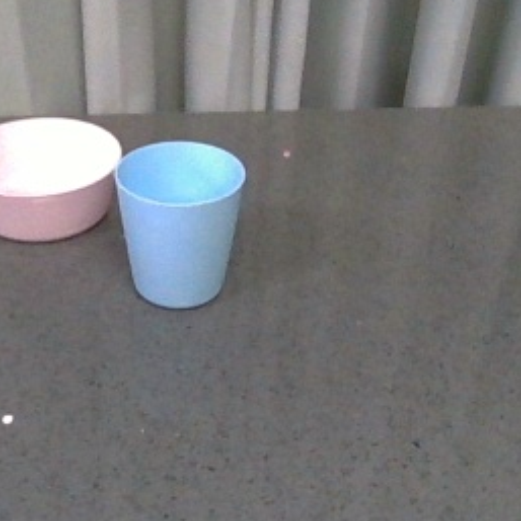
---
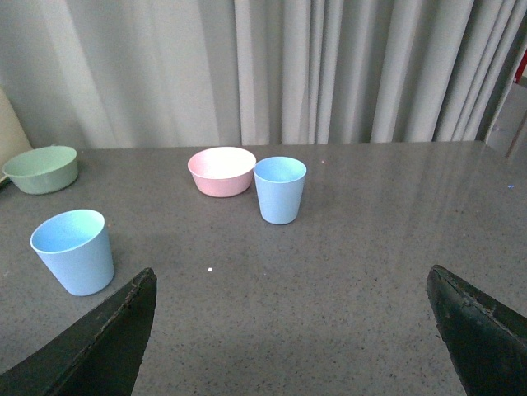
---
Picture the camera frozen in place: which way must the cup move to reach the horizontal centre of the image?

right

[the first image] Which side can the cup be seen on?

left

